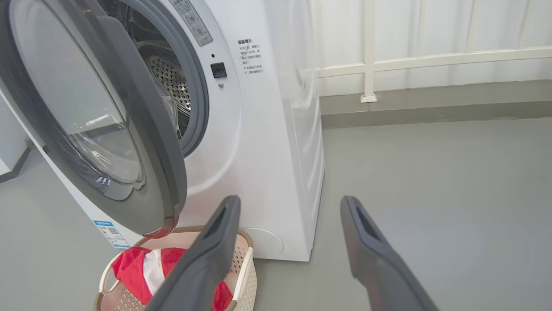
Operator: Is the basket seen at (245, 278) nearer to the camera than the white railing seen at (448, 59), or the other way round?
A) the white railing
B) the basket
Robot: B)
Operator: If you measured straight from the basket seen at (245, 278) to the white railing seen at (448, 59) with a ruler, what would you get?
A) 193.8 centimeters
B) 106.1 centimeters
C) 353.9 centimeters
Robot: B)
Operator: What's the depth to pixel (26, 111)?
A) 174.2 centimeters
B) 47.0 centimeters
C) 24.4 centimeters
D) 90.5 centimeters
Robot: B)
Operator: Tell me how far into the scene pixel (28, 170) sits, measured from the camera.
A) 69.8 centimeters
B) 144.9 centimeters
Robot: B)
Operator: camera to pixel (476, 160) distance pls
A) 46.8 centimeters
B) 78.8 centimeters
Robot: B)
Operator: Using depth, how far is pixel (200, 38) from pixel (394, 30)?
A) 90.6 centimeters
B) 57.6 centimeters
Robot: A)
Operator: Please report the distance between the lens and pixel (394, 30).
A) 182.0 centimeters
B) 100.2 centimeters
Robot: B)
